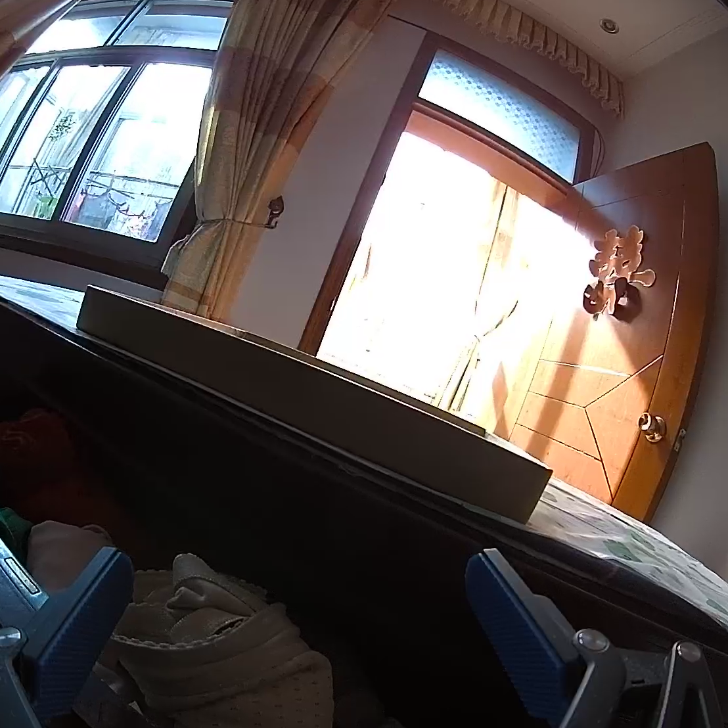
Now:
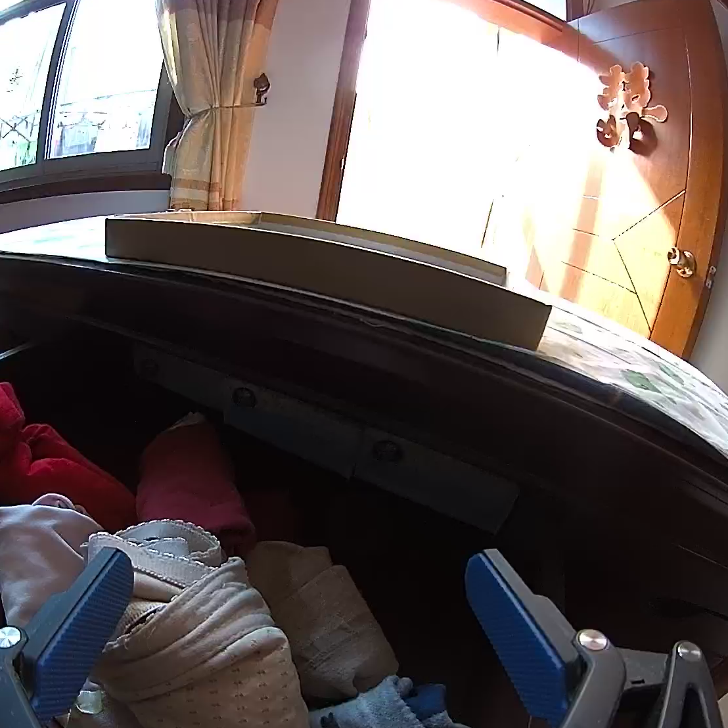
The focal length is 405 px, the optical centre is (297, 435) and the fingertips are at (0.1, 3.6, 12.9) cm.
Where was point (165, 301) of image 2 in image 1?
[120, 394]
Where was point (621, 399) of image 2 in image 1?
[617, 574]
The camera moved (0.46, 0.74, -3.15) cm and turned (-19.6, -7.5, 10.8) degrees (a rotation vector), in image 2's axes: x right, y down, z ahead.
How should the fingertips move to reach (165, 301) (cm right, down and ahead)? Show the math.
Match in image 1: (120, 394)
Lens distortion: too large to triangulate
Estimated depth ≈ 22.9 cm
Right of the camera ≈ -8.1 cm
Down from the camera ≈ -8.2 cm
Offset = (right, down, depth) − fingertips = (-8.1, -8.2, 22.9) − (0.1, 3.6, 12.9) = (-8.2, -11.8, 10.0) cm
Between the fingers? no
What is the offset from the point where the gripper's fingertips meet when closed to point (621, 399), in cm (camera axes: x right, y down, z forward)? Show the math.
Match in image 1: (617, 574)
Lens distortion: too large to triangulate
Estimated depth ≈ 14.8 cm
Right of the camera ≈ 15.6 cm
Down from the camera ≈ -1.7 cm
Offset = (right, down, depth) − fingertips = (15.6, -1.7, 14.8) − (0.1, 3.6, 12.9) = (15.5, -5.3, 1.9) cm
Between the fingers? no
